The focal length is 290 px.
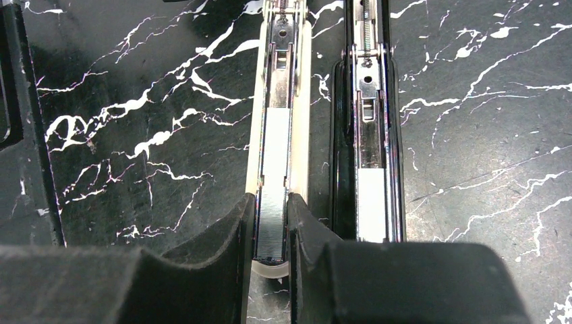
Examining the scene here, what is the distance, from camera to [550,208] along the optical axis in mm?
144

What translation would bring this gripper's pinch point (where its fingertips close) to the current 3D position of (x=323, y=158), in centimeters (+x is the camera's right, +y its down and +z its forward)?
(2.9, -2.2, 2.3)

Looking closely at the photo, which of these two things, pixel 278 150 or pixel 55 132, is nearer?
pixel 278 150

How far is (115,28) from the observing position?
21.9cm

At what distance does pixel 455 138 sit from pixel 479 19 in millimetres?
71

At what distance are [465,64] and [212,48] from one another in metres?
0.157

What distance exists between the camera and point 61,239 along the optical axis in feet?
0.671

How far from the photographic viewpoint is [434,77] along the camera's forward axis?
16.6 centimetres

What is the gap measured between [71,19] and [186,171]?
0.543ft

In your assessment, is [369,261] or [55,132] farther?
[55,132]

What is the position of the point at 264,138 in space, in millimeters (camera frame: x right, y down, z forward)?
(-11, -13, 147)

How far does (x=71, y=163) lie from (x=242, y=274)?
191mm

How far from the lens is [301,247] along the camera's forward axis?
79 millimetres

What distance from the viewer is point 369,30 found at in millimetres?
152

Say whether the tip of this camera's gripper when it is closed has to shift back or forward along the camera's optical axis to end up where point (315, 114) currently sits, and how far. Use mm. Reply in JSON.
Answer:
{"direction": "forward", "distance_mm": 28}

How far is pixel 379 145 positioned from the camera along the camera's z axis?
138 millimetres

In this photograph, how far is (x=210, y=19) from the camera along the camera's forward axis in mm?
202

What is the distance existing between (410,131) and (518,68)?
66 mm

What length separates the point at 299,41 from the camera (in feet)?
0.518

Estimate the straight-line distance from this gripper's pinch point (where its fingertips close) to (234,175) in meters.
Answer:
0.042

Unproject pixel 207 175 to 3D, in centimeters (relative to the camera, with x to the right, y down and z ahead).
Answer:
(-5.0, 0.7, 18.5)

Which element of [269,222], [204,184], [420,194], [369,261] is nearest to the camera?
[369,261]

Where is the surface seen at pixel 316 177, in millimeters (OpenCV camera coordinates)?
(18, 7, 171)

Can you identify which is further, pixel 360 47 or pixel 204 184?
pixel 204 184

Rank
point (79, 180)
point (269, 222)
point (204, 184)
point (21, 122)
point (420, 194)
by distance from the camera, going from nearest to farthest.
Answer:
point (269, 222)
point (420, 194)
point (204, 184)
point (79, 180)
point (21, 122)

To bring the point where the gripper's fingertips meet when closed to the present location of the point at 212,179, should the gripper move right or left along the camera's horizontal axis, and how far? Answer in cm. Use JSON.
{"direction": "left", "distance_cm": 3.9}

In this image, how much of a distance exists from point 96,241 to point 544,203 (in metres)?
0.265
